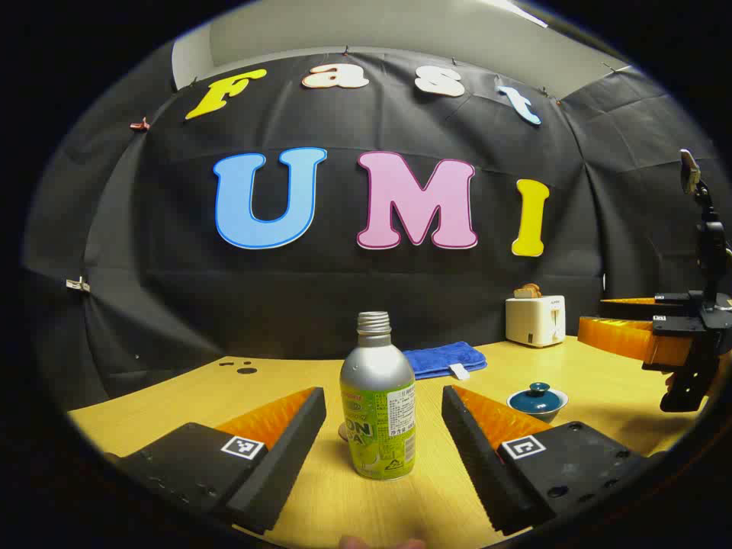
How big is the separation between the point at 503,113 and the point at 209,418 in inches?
52.65

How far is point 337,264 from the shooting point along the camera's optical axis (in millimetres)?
624

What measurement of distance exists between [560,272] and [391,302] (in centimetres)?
70.1

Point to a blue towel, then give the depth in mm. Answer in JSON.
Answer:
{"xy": [445, 358], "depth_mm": 510}

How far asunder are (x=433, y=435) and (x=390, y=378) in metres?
0.186

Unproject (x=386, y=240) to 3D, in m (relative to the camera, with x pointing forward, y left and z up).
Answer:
(0.634, -0.051, 0.100)

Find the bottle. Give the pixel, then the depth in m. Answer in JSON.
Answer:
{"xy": [379, 404], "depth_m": 0.149}

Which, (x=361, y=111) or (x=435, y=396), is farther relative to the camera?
(x=361, y=111)

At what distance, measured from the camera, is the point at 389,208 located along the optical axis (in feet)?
2.072

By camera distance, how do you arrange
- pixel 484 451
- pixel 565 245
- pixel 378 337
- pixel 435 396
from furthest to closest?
pixel 565 245, pixel 435 396, pixel 378 337, pixel 484 451

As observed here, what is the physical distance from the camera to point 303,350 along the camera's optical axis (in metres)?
0.622

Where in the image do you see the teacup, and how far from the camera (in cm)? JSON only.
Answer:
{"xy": [537, 401], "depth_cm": 19.7}

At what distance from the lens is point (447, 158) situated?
0.652 meters

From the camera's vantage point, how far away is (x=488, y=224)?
0.689 meters

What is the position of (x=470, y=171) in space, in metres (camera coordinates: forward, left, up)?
(0.652, -0.315, 0.364)

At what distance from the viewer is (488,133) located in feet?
2.206

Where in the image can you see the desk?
(323, 495)

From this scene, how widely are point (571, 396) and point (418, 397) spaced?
27.5 cm

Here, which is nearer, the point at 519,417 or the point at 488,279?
the point at 519,417

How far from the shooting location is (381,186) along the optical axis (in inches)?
24.68

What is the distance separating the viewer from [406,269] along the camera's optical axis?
2.132ft

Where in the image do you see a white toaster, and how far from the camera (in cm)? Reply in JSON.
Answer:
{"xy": [535, 321], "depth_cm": 61.1}
